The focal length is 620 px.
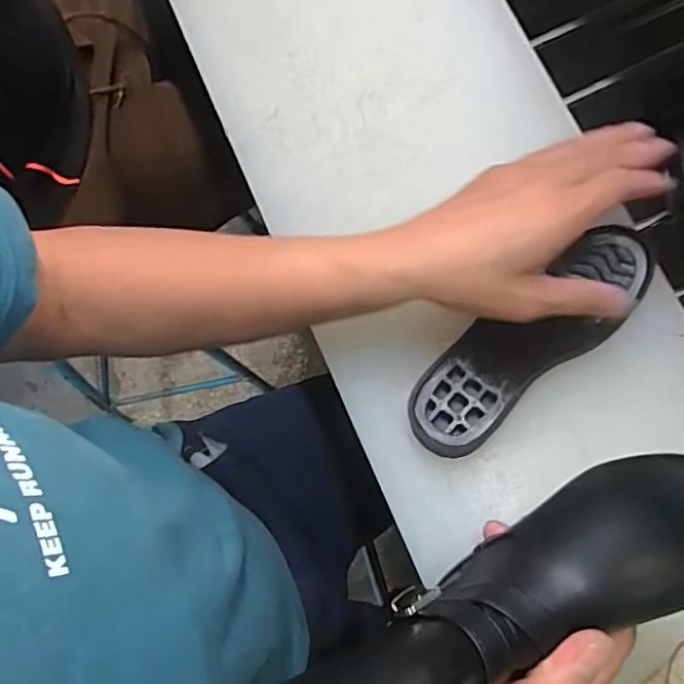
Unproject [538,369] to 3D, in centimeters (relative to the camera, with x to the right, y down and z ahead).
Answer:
(13.2, 2.1, 41.0)

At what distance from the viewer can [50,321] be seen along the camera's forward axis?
39.9 cm

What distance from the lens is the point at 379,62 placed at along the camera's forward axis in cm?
52.4

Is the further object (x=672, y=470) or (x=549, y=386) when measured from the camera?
(x=549, y=386)

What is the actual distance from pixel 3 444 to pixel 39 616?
78 mm

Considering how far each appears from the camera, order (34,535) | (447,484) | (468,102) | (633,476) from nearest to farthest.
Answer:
(34,535) → (633,476) → (447,484) → (468,102)

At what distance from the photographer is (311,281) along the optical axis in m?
0.39

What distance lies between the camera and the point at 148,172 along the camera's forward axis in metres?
0.71

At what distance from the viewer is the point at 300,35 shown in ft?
1.81

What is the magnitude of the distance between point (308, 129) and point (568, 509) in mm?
355

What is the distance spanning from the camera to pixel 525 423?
0.41 metres

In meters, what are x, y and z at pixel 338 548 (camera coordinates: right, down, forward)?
(-0.002, 0.186, 0.533)

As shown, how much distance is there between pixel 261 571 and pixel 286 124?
341 millimetres

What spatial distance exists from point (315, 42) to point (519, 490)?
1.290ft

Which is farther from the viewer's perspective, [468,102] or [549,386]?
[468,102]

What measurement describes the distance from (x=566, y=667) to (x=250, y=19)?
545 millimetres

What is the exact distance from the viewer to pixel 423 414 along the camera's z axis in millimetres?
401

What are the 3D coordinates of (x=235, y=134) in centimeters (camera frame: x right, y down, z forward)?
(-8.1, -15.8, 51.9)

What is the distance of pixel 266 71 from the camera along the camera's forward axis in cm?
54.1

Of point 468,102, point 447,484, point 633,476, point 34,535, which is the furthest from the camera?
point 468,102

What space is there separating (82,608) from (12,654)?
3.6 centimetres

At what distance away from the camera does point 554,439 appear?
1.334 ft

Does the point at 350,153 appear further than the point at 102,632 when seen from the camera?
Yes
